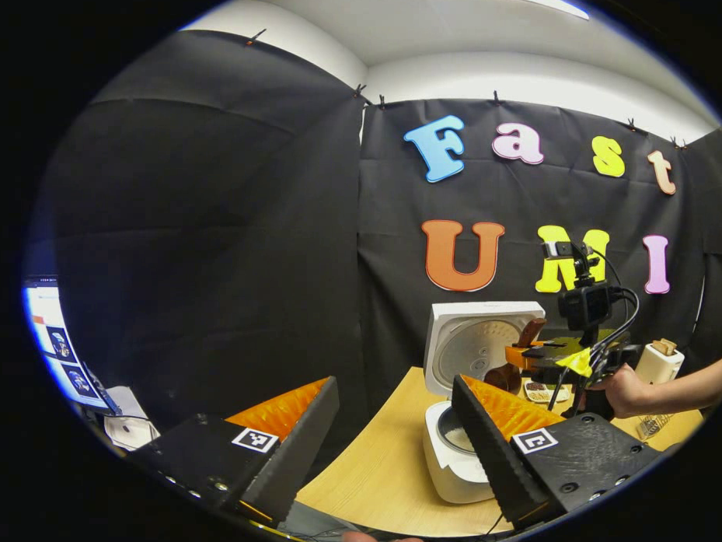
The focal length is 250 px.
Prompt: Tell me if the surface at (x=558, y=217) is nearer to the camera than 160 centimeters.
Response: Yes

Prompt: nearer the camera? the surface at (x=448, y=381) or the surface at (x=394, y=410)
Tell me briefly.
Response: The surface at (x=448, y=381).

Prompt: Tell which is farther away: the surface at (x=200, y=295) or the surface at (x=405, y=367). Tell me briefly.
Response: Probably the surface at (x=405, y=367).

